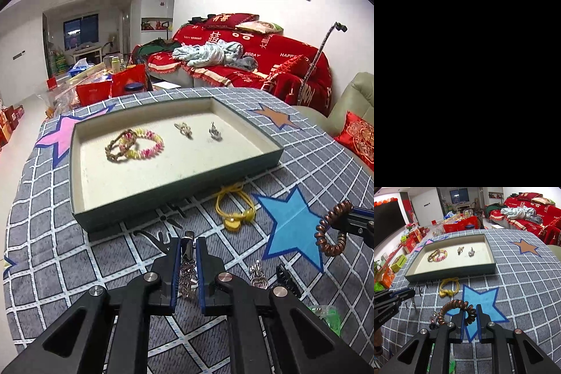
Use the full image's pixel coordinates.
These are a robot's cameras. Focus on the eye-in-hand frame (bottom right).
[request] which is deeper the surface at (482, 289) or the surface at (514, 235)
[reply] The more distant is the surface at (514, 235).
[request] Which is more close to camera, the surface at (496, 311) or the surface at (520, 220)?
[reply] That's the surface at (496, 311).
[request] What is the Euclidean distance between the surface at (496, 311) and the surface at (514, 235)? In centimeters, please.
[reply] ~42.9 cm
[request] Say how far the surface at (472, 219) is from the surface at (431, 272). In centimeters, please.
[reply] About 79.6 cm apart.
